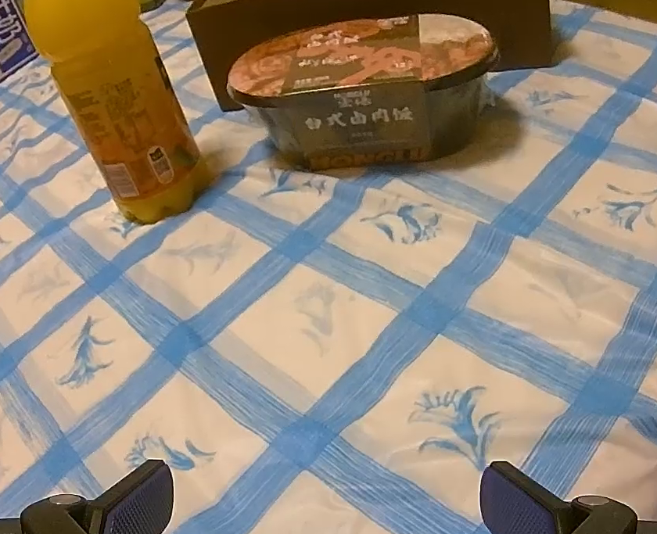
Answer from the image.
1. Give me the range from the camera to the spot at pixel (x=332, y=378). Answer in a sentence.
The spot at pixel (x=332, y=378) lies at roughly 330 millimeters from the camera.
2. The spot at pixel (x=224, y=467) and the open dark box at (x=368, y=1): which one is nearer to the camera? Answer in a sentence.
Looking at the spot at pixel (x=224, y=467) and the open dark box at (x=368, y=1), what sits nearer the lens is the spot at pixel (x=224, y=467).
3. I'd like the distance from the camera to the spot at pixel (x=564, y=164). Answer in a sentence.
Measured from the camera, the spot at pixel (x=564, y=164) is 421 millimeters away.
